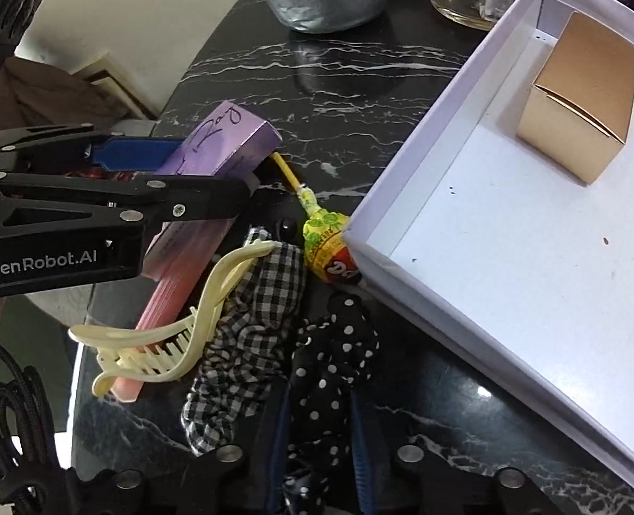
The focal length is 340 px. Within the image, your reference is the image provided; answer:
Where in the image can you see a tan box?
(578,97)

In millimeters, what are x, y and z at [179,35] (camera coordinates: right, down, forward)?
(-242, -406, 469)

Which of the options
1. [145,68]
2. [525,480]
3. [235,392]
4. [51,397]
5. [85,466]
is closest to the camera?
[525,480]

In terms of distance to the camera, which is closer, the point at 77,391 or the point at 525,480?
the point at 525,480

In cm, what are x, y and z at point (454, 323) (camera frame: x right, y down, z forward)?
(3.4, 1.6, 7.6)

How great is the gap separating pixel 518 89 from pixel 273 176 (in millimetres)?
141

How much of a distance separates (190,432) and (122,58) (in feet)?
2.443

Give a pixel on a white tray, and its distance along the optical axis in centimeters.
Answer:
[572, 277], 11.0 centimeters

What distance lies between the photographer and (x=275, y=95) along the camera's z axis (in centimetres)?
18.4

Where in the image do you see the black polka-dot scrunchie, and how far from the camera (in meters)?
(333, 353), 0.114 meters

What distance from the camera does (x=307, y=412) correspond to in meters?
0.104

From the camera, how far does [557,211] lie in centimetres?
11.9

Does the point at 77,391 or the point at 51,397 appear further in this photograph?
the point at 51,397

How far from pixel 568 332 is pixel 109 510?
0.160 metres

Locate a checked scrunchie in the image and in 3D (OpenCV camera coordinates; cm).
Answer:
(244,332), at (-2.7, 2.7, 11.9)

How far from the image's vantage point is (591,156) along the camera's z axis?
3.99 inches

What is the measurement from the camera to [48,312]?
54.1 centimetres

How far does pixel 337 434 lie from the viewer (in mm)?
104

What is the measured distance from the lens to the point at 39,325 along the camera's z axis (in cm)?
66.9

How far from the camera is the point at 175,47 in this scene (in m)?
0.502

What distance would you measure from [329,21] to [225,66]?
0.081 metres

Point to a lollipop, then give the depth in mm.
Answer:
[327,244], 119 mm
